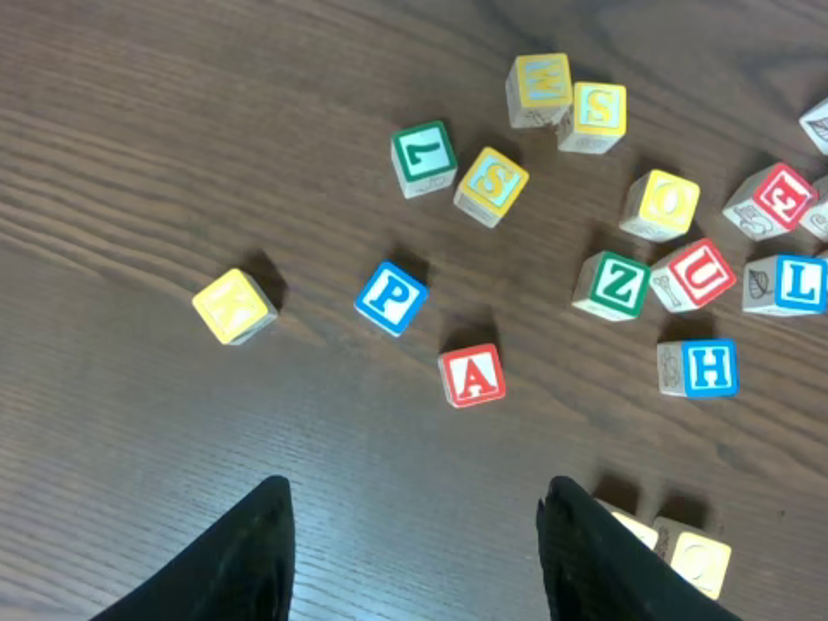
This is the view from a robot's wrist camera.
what move, relative to the hand itself, reaches the yellow-topped cube at (537, 87)
Report lengths in cm. Number only. Positive means right and down and forward. (7.0, -4.7, 26.9)
Relative to my fingertips, how far to the side is the yellow cube at (233, 307), in cm? Number only. Positive means right. -9.5
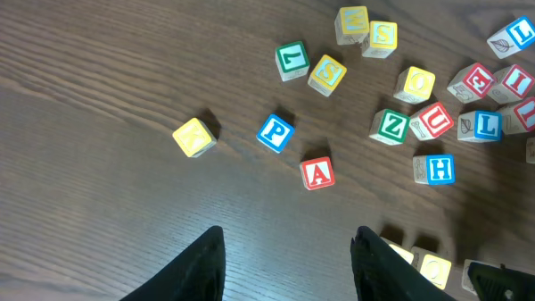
what move, relative to the hand itself, reaches the yellow-topped cube at (352, 22)
Report lengths in cm. Number only. Use signs: + is right and down and forward. (7.2, -4.9, 26.9)
Relative to my fingertips, how far to the side is the yellow cube at (193, 137), in cm? Number only. Count right as positive. -9.5
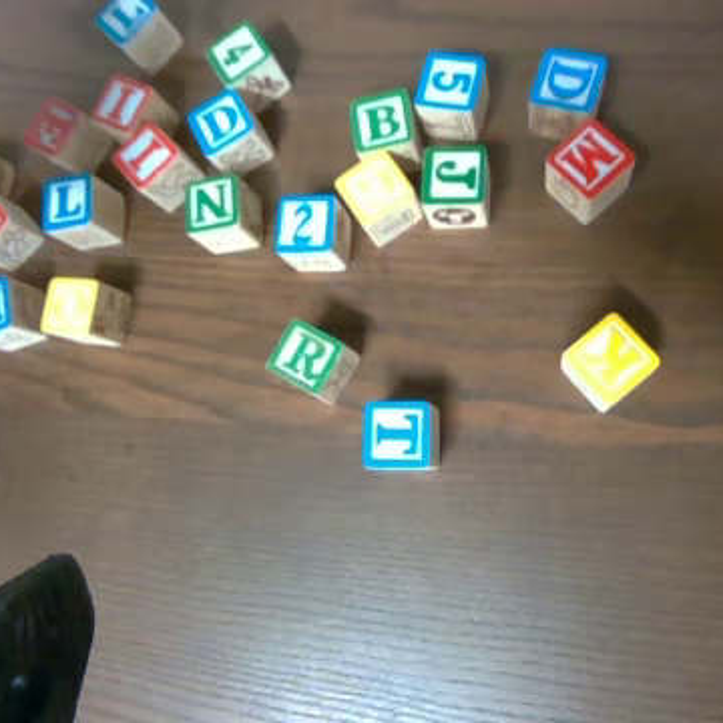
what move, relative to the hand itself, reaches the yellow cube at (376, 189)
Report lengths in cm. Number only. Positive means right and down and forward. (-1.5, -1.4, 25.1)
